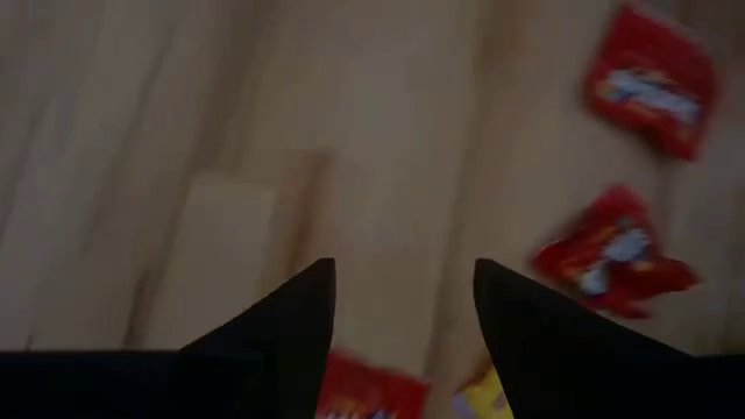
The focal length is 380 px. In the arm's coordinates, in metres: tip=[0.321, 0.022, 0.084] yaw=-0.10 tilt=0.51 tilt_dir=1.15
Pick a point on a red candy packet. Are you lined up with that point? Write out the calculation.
Red candy packet: at (607, 261)
Going straight down, the gripper lands at: (366, 272)
Gap right in the picture: about 0.125 m
Gap up in the picture: about 0.005 m
Picture right, in the arm's axes = (cos(yaw), sin(yaw)) = (cos(-0.10), sin(-0.10)) = (0.995, -0.100)
Picture up, in the arm's axes = (-sin(yaw), cos(yaw)) = (0.100, 0.995)
Move = gap right * picture right + gap up * picture up = 0.125 * (0.995, -0.100) + 0.005 * (0.100, 0.995) = (0.125, -0.008) m
New position = tip + move = (0.321, 0.022) + (0.125, -0.008) = (0.446, 0.014) m
Length of the move = sqrt(0.125^2 + (-0.008)^2) = 0.125 m
Lined up (within 0.02 m)? 0.125 >= 0.02, so no
